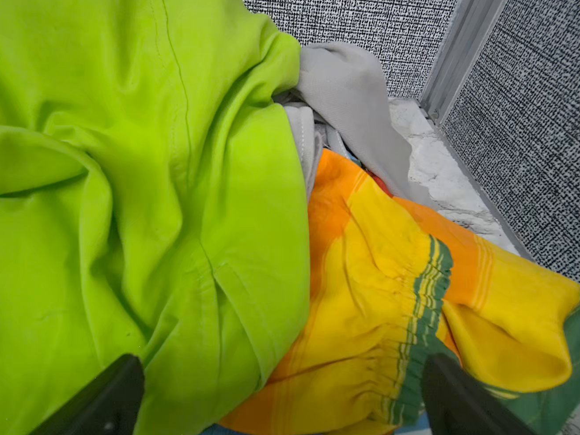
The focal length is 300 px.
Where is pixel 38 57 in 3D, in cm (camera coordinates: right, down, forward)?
(-12.4, -7.4, 14.0)

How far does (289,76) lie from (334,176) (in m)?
0.064

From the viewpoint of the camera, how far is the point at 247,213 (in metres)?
0.145

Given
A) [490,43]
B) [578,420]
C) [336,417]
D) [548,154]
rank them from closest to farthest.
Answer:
[336,417]
[578,420]
[548,154]
[490,43]

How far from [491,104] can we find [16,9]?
46.4 centimetres

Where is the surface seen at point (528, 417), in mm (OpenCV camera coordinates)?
(117, 91, 152)

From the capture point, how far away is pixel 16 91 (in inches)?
5.35

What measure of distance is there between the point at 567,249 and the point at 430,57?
0.967 feet

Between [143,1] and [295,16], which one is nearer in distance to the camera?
[143,1]

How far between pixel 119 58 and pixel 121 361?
0.463ft

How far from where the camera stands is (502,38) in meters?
0.364

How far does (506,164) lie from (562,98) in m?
0.083

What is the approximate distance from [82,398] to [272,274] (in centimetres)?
7.3

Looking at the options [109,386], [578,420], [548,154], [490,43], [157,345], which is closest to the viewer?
[109,386]

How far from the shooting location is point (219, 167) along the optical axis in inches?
5.75

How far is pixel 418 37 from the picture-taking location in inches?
16.36

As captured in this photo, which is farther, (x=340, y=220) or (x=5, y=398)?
(x=340, y=220)

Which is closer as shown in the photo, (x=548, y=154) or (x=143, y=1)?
(x=143, y=1)

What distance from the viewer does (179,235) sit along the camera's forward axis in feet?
0.458

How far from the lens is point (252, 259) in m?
0.134

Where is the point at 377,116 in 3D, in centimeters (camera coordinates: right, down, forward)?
(6.8, -7.5, 23.1)

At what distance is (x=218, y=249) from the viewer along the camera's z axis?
0.138m

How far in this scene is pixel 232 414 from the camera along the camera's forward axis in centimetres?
13.2
